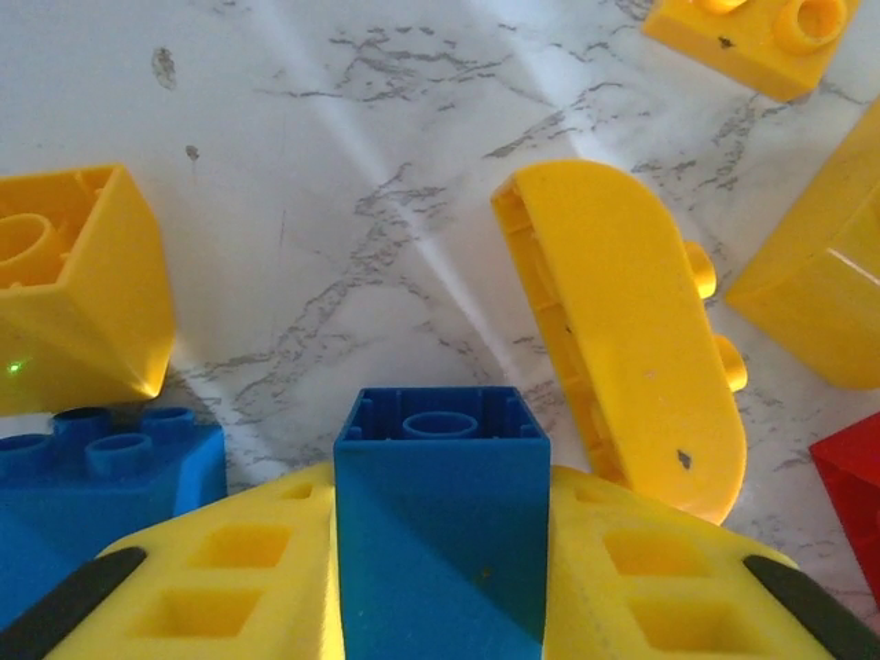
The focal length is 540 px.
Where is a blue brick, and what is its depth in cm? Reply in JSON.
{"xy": [437, 564], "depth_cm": 7.9}
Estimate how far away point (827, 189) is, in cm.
10.0
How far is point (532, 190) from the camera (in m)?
0.075
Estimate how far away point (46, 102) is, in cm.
10.0
